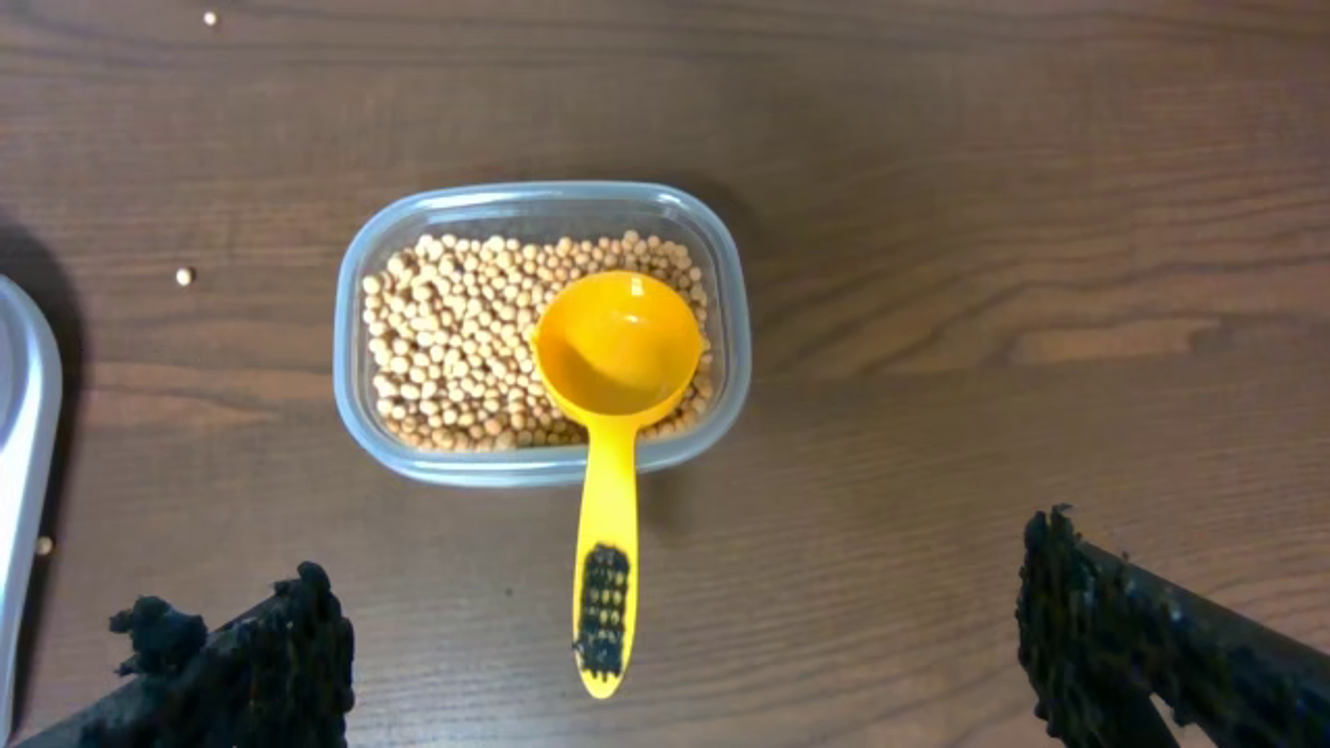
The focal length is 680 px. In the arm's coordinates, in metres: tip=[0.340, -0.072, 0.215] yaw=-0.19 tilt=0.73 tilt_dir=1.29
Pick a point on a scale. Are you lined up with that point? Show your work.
Scale: at (30, 356)
Going straight down, the gripper lands at: (626, 596)
Offset right in the image: about -0.265 m
Offset up in the image: about 0.098 m
Image right, in the arm's axes = (cos(yaw), sin(yaw)) = (cos(-0.19), sin(-0.19)) = (0.982, -0.189)
Image up, in the arm's axes = (-sin(yaw), cos(yaw)) = (0.189, 0.982)
Move = offset right * image right + offset up * image up = -0.265 * (0.982, -0.189) + 0.098 * (0.189, 0.982) = (-0.242, 0.146) m
Target = tip + move = (0.340, -0.072) + (-0.242, 0.146) = (0.098, 0.074) m
Distance to move = sqrt((-0.242)^2 + 0.146^2) = 0.283 m
Lined up (within 0.02 m)? 0.283 >= 0.02, so no
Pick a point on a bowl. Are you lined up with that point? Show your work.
Bowl: at (537, 210)
Going straight down, the gripper lands at: (626, 596)
Offset right in the image: about -0.041 m
Offset up in the image: about 0.153 m
Image right, in the arm's axes = (cos(yaw), sin(yaw)) = (cos(-0.19), sin(-0.19)) = (0.982, -0.189)
Image up, in the arm's axes = (-sin(yaw), cos(yaw)) = (0.189, 0.982)
Move = offset right * image right + offset up * image up = -0.041 * (0.982, -0.189) + 0.153 * (0.189, 0.982) = (-0.011, 0.158) m
Target = tip + move = (0.340, -0.072) + (-0.011, 0.158) = (0.329, 0.086) m
Distance to move = sqrt((-0.011)^2 + 0.158^2) = 0.158 m
Lined up (within 0.02 m)? 0.158 >= 0.02, so no
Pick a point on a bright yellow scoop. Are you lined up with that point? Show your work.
Bright yellow scoop: at (616, 343)
Going straight down, the gripper lands at: (626, 596)
Offset right in the image: about -0.006 m
Offset up in the image: about 0.098 m
Image right, in the arm's axes = (cos(yaw), sin(yaw)) = (cos(-0.19), sin(-0.19)) = (0.982, -0.189)
Image up, in the arm's axes = (-sin(yaw), cos(yaw)) = (0.189, 0.982)
Move = offset right * image right + offset up * image up = -0.006 * (0.982, -0.189) + 0.098 * (0.189, 0.982) = (0.013, 0.097) m
Target = tip + move = (0.340, -0.072) + (0.013, 0.097) = (0.353, 0.025) m
Distance to move = sqrt(0.013^2 + 0.097^2) = 0.098 m
Lined up (within 0.02 m)? 0.098 >= 0.02, so no
